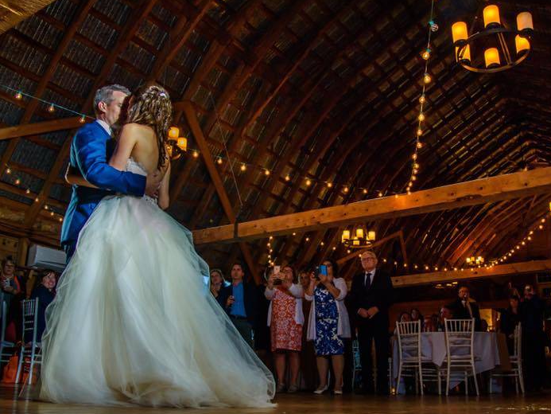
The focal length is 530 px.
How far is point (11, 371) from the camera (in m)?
6.121
